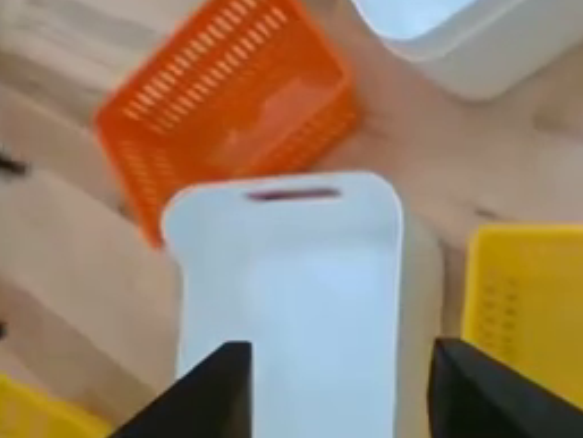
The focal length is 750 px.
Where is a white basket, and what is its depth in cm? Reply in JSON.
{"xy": [302, 250], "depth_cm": 44.6}
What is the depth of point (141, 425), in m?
0.078
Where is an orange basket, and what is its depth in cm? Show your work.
Position in the image: (232, 107)
Opposite edges: (119, 176), (321, 33)
Size in pixels = √((321 - 119)² + (176 - 33)²) = 247 px
Physical size ≈ 15.4 cm
Depth = focal length · physical size / size in pixels = 750 · 15.4 / 247 = 46.8 cm
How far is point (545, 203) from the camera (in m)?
0.383
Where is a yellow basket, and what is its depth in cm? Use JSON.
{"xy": [35, 434], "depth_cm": 51.5}
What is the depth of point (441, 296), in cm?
39.7
